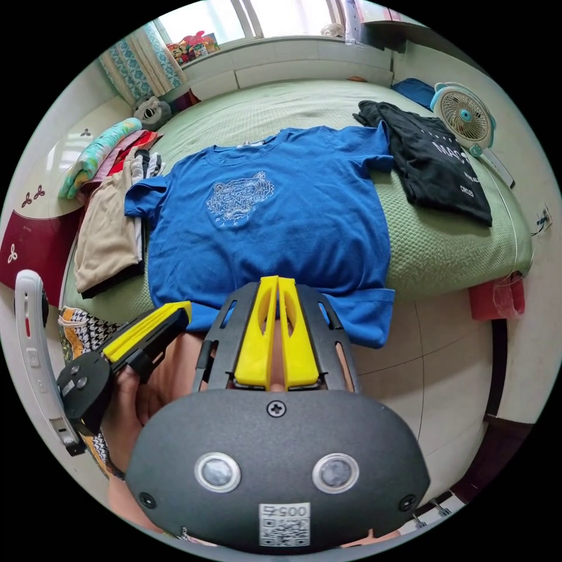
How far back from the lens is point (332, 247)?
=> ~201 millimetres
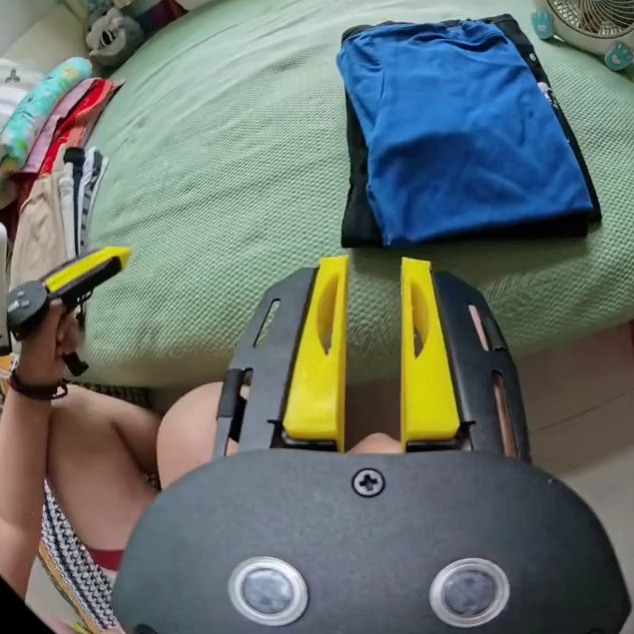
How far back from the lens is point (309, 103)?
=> ~322 millimetres
